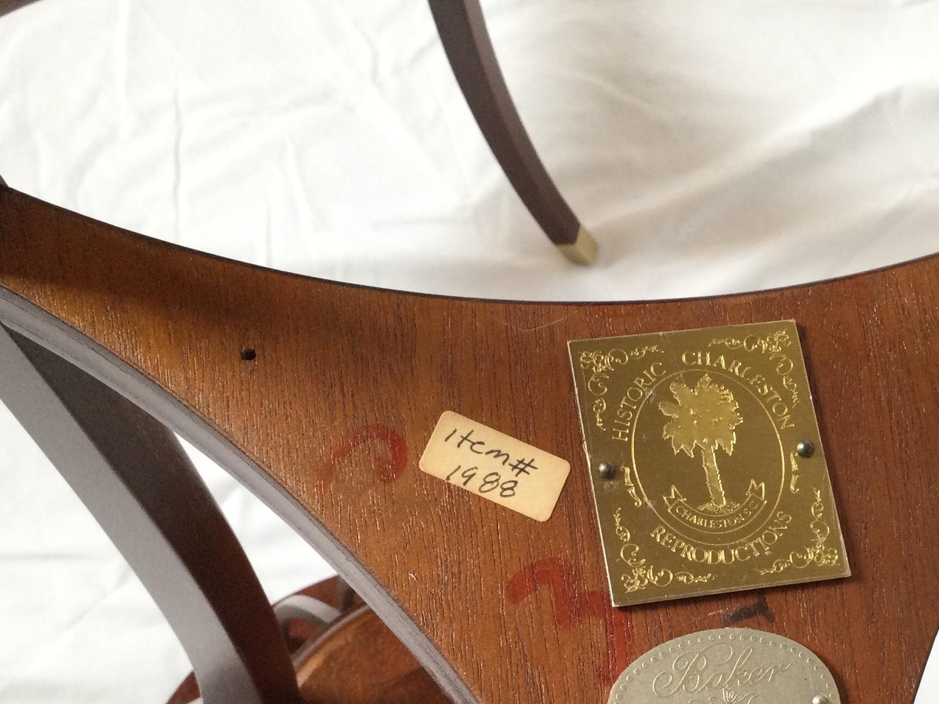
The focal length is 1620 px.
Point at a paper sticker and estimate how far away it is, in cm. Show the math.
Pixel: (494, 465)
Edge pixels: (430, 440), (561, 494)
Size in pixels = sqrt((561 - 430)^2 + (494 - 440)^2) = 142 px
True size ≈ 3.2 cm
Depth = focal length * true size / size in pixels = 1620 * 3.2 / 142 = 36.5 cm
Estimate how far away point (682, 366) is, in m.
0.380
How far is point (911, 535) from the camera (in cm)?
37.4
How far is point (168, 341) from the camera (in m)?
0.360
